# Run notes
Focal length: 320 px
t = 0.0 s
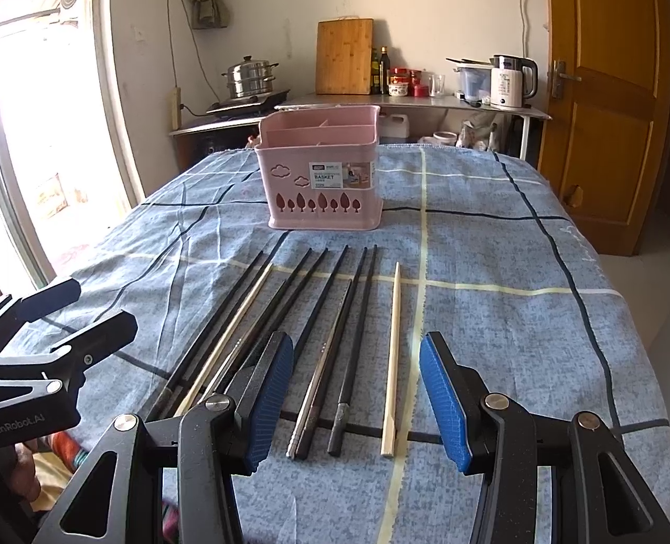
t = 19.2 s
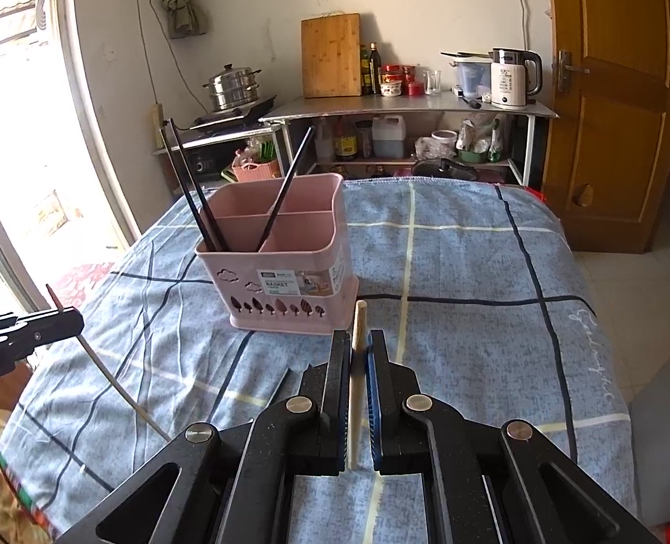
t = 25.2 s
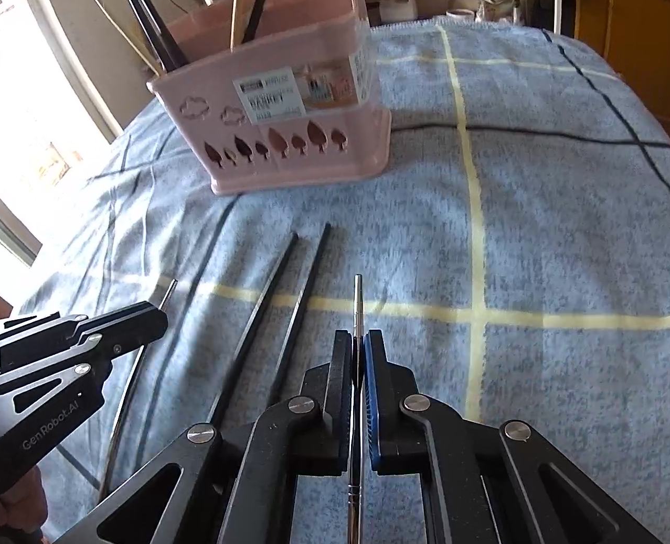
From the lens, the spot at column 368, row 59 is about 16.9cm away.
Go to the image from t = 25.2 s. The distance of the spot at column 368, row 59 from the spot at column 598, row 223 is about 17.3cm.
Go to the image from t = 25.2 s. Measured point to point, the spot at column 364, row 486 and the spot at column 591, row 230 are 17.7cm apart.
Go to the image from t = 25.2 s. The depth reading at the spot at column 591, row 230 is 14.0cm.
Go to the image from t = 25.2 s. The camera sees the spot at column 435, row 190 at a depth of 18.6cm.
